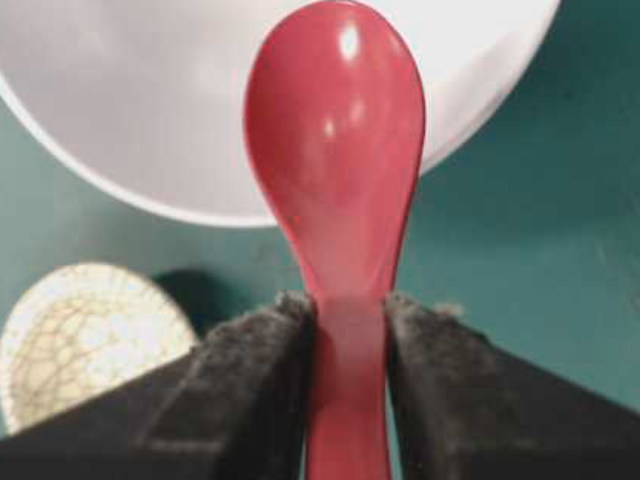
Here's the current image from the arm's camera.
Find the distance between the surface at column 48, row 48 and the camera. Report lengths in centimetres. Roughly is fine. 25 cm
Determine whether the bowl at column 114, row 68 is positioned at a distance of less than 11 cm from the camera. No
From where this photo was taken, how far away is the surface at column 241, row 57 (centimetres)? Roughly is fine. 27 cm
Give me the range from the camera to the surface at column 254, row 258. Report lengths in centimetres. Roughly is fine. 29 cm
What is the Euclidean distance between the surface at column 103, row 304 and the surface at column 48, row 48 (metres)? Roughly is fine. 0.07 m
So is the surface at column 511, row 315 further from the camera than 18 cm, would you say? Yes
